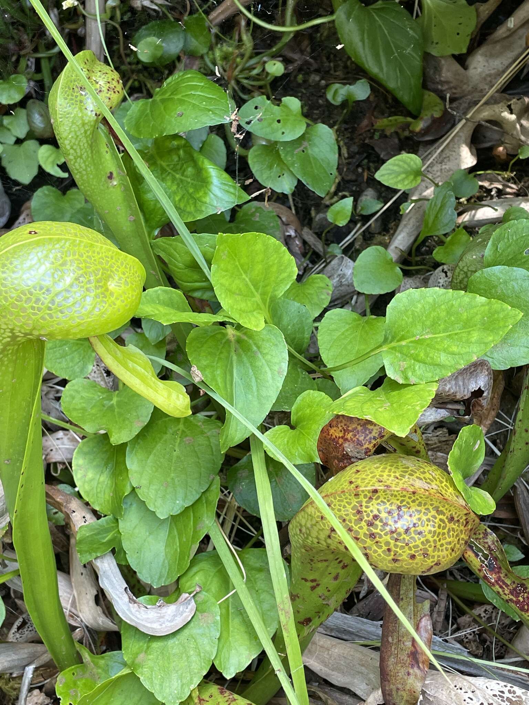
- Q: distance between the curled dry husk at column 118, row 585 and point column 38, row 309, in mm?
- Looks like 148 mm.
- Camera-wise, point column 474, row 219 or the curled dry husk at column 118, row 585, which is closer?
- Closer: the curled dry husk at column 118, row 585
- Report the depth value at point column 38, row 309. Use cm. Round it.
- Around 18 cm.
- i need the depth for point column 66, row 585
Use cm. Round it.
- The camera is 32 cm from point column 66, row 585.
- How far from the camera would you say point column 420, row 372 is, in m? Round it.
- I'd say 0.24 m.
